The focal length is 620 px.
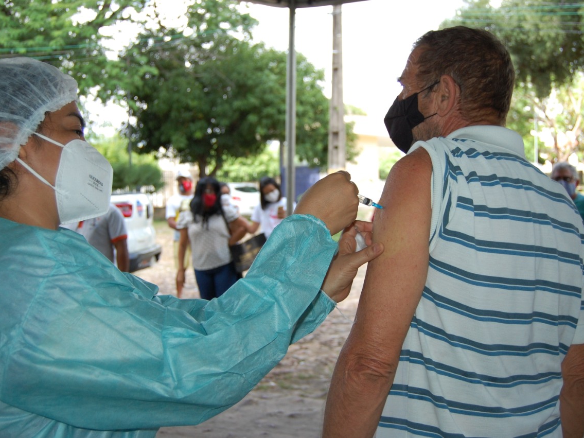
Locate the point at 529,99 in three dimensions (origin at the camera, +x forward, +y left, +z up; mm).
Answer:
(33900, -13001, 6544)

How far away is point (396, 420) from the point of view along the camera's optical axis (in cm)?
159

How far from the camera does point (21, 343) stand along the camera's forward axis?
44.4 inches

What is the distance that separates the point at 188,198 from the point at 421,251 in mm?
6590

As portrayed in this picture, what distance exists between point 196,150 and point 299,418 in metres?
17.5

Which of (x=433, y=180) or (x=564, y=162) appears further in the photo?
(x=564, y=162)

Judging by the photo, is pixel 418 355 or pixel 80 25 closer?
pixel 418 355

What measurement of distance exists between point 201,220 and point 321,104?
1620cm

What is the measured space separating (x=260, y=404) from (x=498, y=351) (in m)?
3.90

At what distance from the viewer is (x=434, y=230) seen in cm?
151

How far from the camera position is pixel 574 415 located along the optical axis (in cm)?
179

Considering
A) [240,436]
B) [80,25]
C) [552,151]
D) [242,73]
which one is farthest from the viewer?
[552,151]

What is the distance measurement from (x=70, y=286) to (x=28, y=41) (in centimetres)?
951

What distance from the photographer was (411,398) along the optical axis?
1575 mm

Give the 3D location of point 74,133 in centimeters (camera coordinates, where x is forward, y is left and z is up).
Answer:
(153, 54, 21)

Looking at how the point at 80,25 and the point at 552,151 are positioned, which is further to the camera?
the point at 552,151

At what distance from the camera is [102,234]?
221 inches

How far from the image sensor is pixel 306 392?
17.9 feet

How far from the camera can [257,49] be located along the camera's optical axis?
20.7 m

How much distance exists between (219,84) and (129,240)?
12.6 meters

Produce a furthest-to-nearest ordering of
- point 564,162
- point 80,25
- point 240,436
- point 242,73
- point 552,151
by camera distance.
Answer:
point 552,151 → point 242,73 → point 80,25 → point 564,162 → point 240,436

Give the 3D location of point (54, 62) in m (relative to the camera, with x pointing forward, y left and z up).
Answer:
(10.86, 4.15, 2.75)

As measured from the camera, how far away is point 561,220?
1.67 metres
